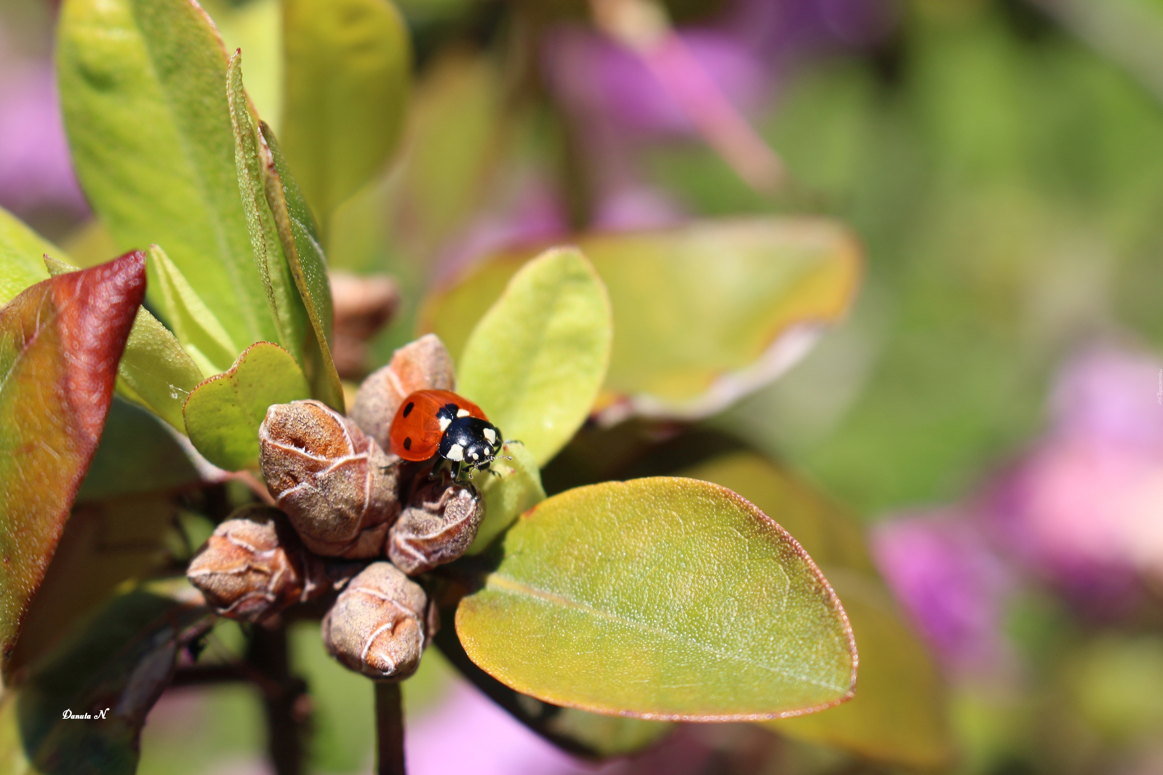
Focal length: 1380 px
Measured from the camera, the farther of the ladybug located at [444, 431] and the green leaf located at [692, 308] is the green leaf.
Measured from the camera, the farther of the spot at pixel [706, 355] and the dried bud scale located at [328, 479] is the spot at pixel [706, 355].
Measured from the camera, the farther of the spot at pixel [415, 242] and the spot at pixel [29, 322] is the spot at pixel [415, 242].
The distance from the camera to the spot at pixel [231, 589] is 2.9 inches.
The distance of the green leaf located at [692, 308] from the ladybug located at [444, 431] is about 1.5 inches.
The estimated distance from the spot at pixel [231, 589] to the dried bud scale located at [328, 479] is 0.3 inches.
